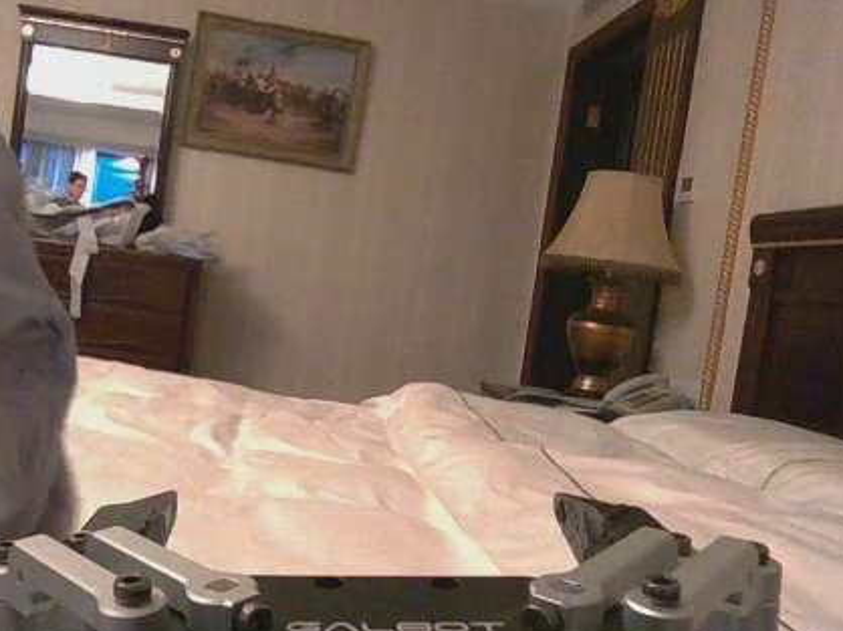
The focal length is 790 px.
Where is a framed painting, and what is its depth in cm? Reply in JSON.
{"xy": [279, 89], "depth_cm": 371.9}
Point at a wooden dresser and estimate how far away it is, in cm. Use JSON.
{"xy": [140, 295], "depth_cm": 323.0}
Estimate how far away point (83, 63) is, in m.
3.58
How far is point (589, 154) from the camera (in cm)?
372.7
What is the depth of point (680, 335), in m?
2.52
